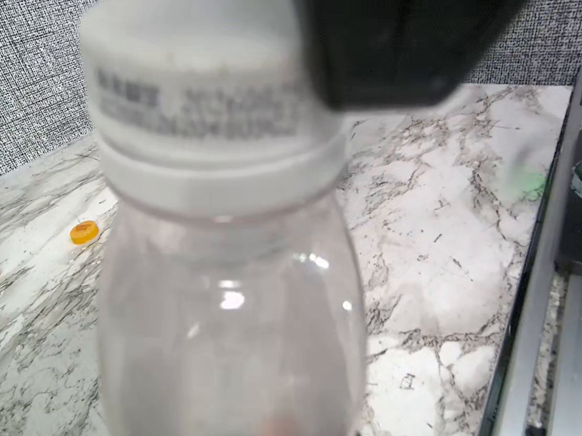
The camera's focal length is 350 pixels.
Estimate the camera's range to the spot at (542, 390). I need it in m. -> Approximately 0.223 m.
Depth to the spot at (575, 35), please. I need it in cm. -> Maybe 52.3 cm.
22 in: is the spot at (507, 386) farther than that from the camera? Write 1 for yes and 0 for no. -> 0
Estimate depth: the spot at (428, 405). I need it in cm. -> Its depth is about 21.5 cm.
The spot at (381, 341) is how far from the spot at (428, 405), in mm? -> Straight line: 41 mm.
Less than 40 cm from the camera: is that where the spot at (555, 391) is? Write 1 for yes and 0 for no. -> 1
